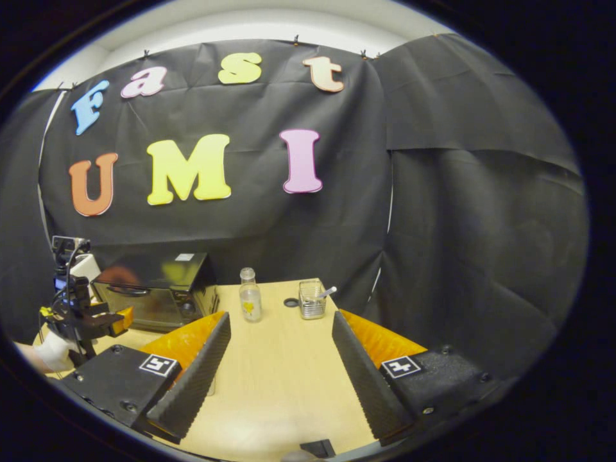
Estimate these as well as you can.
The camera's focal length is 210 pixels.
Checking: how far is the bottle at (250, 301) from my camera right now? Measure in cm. 53.0 cm
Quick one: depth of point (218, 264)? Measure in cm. 81.8 cm
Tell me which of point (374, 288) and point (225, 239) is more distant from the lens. Point (374, 288)
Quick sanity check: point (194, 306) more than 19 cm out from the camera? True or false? True
